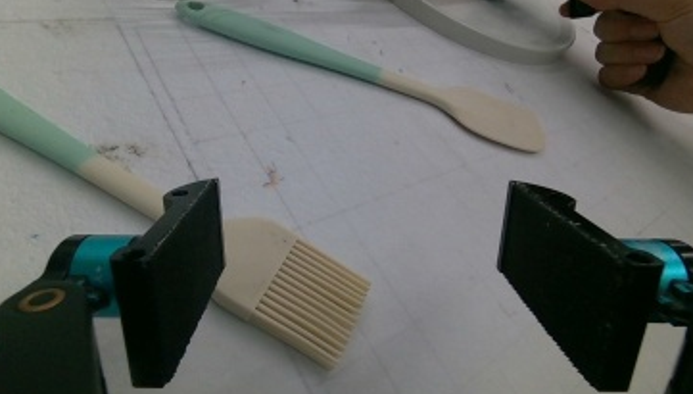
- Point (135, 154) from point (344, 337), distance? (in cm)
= 9.4
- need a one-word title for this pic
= Utensils
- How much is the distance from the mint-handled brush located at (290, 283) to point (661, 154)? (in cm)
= 29.8
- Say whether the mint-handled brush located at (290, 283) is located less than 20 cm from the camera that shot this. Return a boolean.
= True
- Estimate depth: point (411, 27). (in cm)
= 27.6
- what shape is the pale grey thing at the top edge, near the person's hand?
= It's a curved band, like part of a ring.
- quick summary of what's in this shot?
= A black two-jaw gripper is over a white surface with a mint-handled basting brush and a mint-handled spatula, and a person's hand is at the top right.
